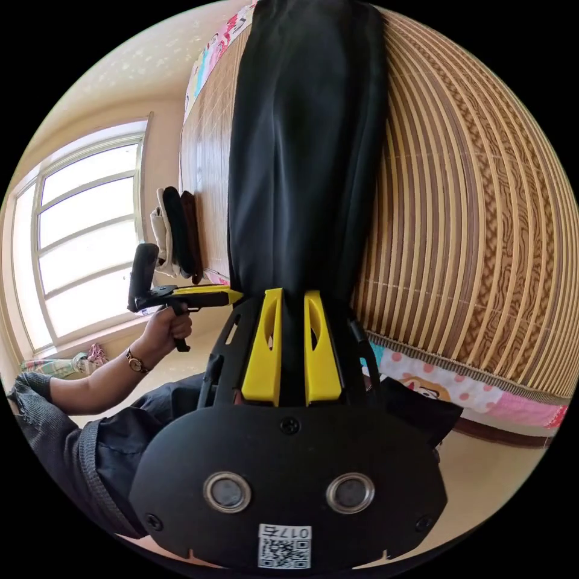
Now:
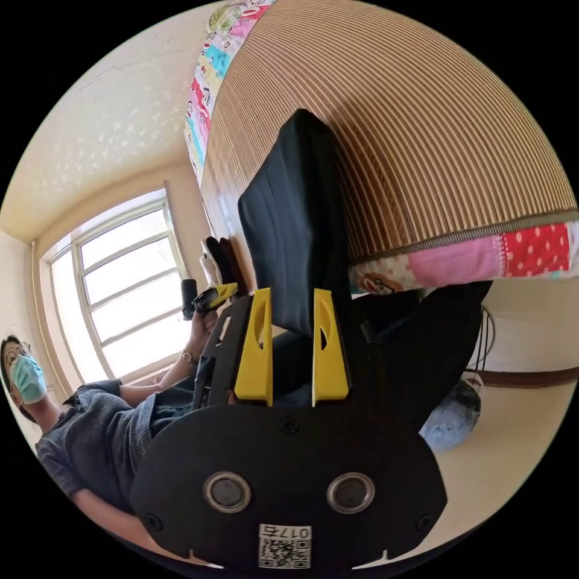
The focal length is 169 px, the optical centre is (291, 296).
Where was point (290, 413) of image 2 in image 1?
on the gripper
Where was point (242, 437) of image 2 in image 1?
on the gripper
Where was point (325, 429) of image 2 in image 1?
on the gripper
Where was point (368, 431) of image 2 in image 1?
on the gripper
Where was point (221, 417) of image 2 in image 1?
on the gripper
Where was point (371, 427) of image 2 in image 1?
on the gripper
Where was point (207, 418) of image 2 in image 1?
on the gripper
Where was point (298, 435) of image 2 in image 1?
on the gripper
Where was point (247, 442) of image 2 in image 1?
on the gripper
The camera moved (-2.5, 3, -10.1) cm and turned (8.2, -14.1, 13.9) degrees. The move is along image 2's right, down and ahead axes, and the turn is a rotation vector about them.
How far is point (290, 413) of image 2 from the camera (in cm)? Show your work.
Match in image 1: it moves with the camera, so can't triangulate
Depth: about 4.8 cm
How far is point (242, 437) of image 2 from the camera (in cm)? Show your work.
Match in image 1: it moves with the camera, so can't triangulate
Depth: about 4.0 cm
